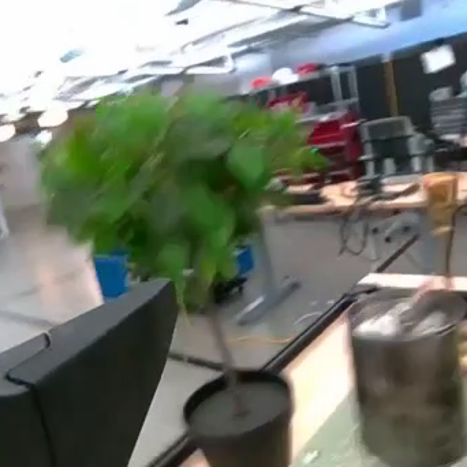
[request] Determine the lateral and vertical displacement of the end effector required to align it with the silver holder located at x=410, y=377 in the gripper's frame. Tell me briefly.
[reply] Shift 0.058 metres right and 0.120 metres down.
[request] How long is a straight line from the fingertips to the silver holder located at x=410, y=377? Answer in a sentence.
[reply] Measured from the fingertips, the silver holder located at x=410, y=377 is 0.179 metres away.
